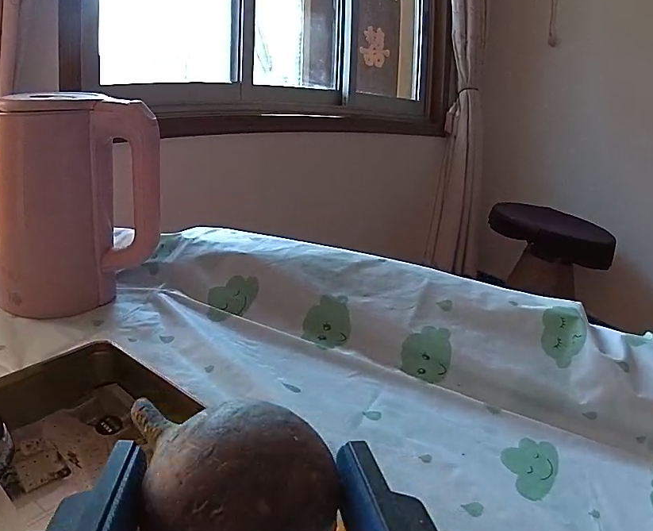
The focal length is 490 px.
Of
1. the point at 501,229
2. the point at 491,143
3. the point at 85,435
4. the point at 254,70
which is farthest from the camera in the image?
the point at 491,143

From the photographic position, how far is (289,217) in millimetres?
1698

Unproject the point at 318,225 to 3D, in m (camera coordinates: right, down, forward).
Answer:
(-0.028, -0.151, 1.829)

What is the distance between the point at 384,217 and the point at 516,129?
922 millimetres

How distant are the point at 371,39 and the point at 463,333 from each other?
6.167 feet

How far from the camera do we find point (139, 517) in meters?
0.091

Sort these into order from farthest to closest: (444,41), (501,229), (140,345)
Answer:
(444,41)
(501,229)
(140,345)

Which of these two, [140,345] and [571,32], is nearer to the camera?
[140,345]

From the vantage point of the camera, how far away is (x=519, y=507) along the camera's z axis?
0.260 m

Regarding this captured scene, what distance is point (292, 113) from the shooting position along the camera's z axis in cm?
162.1

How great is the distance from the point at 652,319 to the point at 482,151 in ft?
3.946

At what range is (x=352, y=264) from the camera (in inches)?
18.16

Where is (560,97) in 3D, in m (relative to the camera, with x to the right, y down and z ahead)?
(1.202, -0.861, 2.159)

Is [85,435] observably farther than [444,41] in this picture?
No

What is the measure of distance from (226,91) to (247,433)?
1.488 m

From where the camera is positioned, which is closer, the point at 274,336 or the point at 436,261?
the point at 274,336

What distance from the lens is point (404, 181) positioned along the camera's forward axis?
216.6cm

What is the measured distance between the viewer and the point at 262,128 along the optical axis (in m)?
1.493

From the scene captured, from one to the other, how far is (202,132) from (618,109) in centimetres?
194.4

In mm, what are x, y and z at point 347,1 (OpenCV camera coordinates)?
(122, -1038, 1725)

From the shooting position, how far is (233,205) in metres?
1.503

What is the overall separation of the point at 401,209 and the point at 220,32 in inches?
45.37

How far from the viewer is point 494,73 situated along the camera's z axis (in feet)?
7.650
